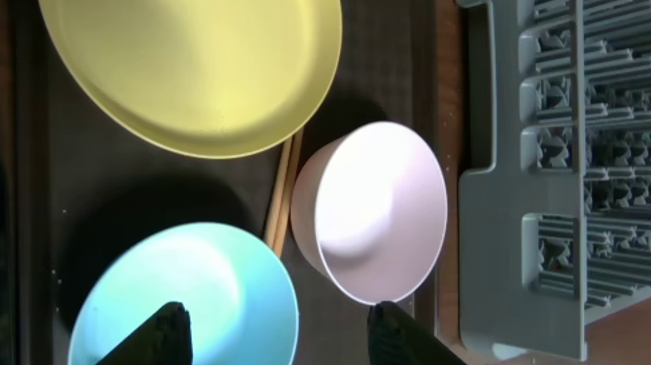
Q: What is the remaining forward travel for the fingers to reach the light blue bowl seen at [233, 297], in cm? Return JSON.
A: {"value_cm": 13.9}
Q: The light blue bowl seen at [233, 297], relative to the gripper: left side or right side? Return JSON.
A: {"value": "left"}
